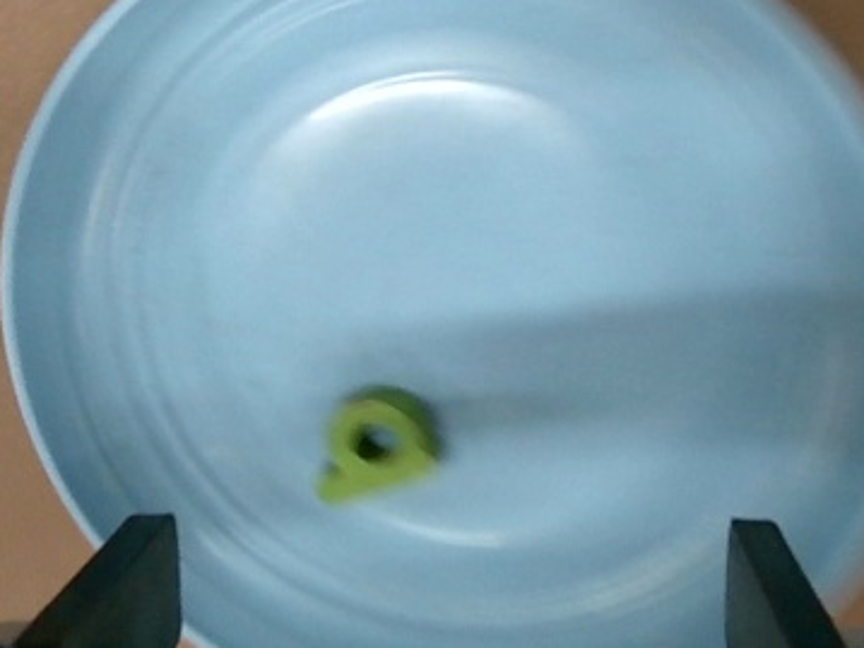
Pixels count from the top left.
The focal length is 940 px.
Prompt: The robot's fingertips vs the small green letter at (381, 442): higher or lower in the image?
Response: The robot's fingertips are lower in the image.

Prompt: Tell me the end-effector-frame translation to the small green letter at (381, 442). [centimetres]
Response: 2.1 centimeters left, 0.2 centimeters up and 6.3 centimeters forward to reach the small green letter at (381, 442).

